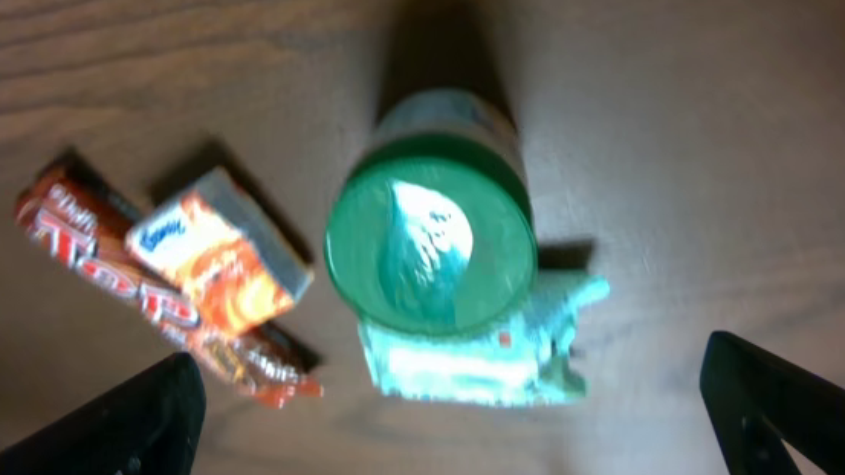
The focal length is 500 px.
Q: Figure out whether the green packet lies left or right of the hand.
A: right
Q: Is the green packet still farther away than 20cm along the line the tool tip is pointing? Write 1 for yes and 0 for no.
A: 0
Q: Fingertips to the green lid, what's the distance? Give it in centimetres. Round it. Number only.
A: 6
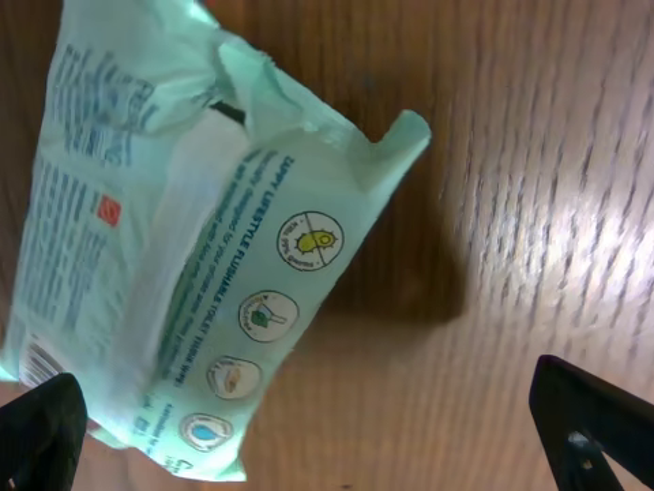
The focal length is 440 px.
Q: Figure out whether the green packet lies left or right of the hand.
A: left
